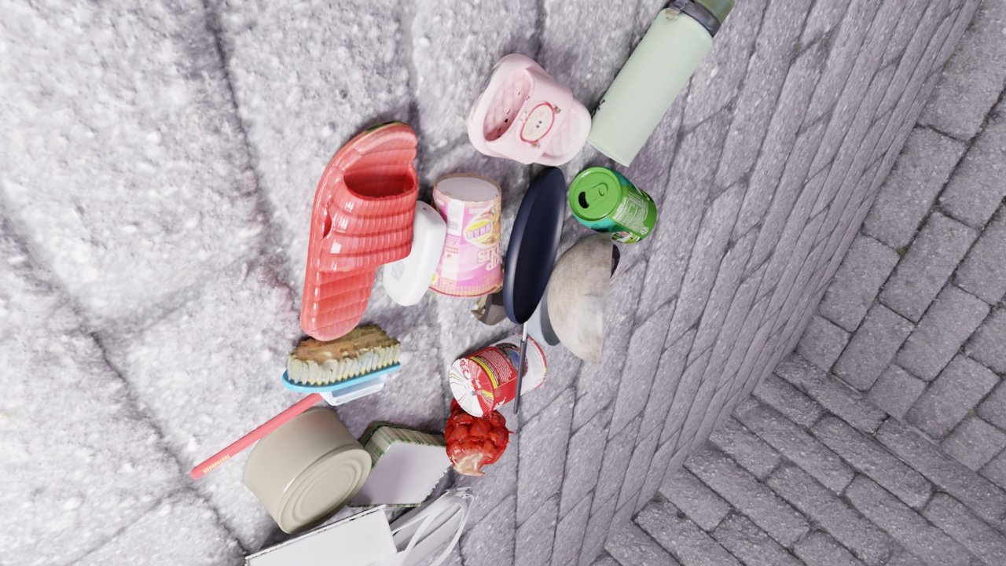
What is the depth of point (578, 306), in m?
0.92
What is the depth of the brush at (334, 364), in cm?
77.8
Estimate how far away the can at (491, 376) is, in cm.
104.0
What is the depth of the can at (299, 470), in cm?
83.4
